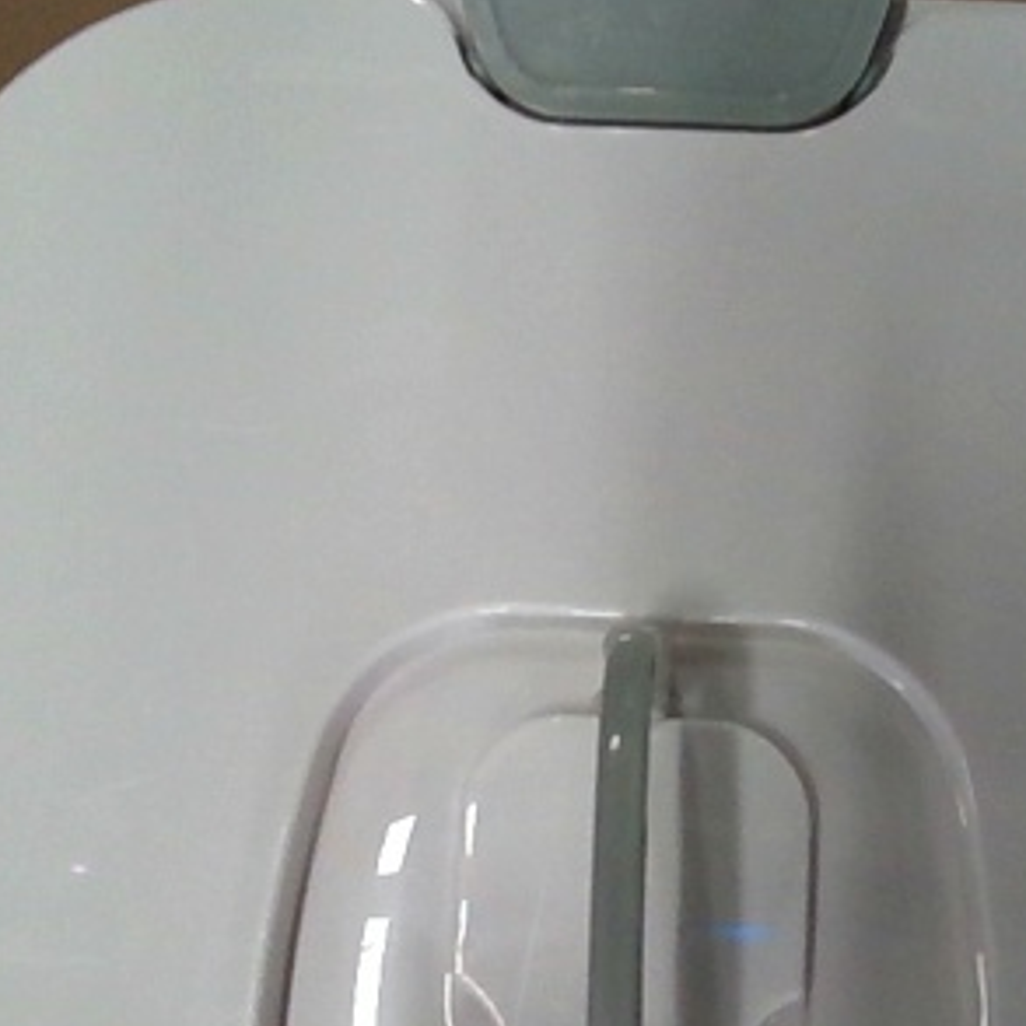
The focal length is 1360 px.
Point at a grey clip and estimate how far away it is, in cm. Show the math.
Position in the image: (667, 33)
Edge pixels: (467, 22), (884, 37)
Apparent span = √((884 − 467)² + (37 − 22)²) = 417 px
Actual span ≈ 6.5 cm
Depth = focal length × actual span / apparent span = 1360 × 6.5 / 417 = 21.2 cm
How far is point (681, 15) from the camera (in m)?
0.211
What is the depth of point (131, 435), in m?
0.208
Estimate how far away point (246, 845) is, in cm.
19.9
